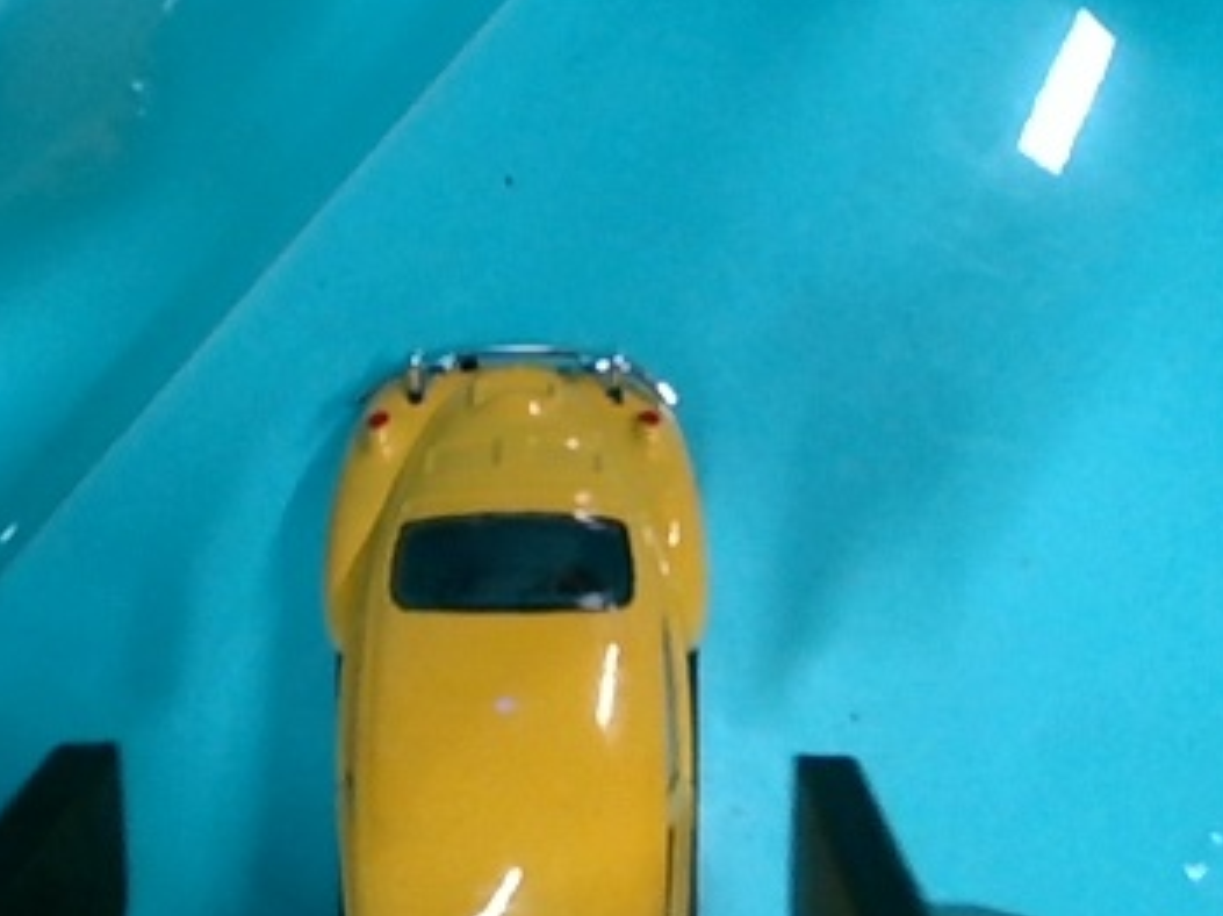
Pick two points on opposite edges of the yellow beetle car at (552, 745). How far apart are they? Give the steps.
True size ≈ 4.0 cm
Opposite edges: (339, 745), (695, 745)
Apparent size = 695 - 339 = 356 px
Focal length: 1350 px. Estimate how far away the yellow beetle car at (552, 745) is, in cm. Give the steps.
Depth = focal length * true size / apparent size = 1350 * 4.0 / 356 = 15.2 cm
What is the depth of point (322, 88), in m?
0.144
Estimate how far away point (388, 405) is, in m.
0.167
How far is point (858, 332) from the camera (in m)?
0.181
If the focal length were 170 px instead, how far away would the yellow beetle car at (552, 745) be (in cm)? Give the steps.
Depth = focal length * true size / apparent size = 170 * 4.0 / 356 = 1.9 cm
